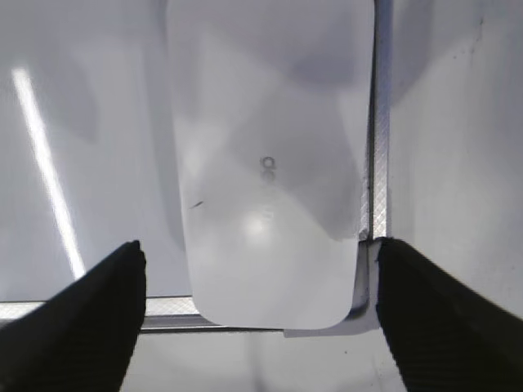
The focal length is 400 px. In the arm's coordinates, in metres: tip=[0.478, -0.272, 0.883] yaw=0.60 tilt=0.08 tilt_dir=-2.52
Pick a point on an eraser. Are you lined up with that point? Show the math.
Eraser: pixel (270, 163)
Spot straight below the gripper: (263, 220)
Error right in the image ≈ 0.002 m
Error up in the image ≈ 0.022 m
Image right, in the arm's axes = (cos(yaw), sin(yaw)) = (cos(0.60), sin(0.60)) = (0.825, 0.565)
Image up, in the arm's axes = (-sin(yaw), cos(yaw)) = (-0.565, 0.825)
Move = error right × image right + error up × image up = 0.002 × (0.825, 0.565) + 0.022 × (-0.565, 0.825) = (-0.011, 0.019) m
Goal = tip + move = (0.478, -0.272) + (-0.011, 0.019) = (0.467, -0.253) m
Distance to move = √((-0.011)² + 0.019²) = 0.022 m
Lined up (within 0.02 m)? 0.022 ≥ 0.02, so no
